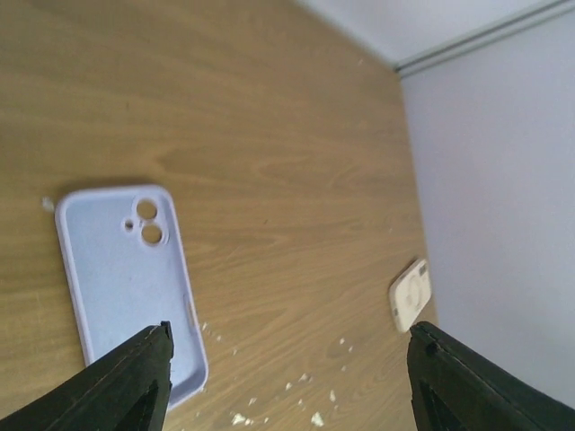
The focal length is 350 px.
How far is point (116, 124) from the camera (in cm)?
24.5
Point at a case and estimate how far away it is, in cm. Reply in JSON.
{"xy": [128, 282], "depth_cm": 23.3}
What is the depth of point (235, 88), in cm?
34.2
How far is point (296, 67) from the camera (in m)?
0.43
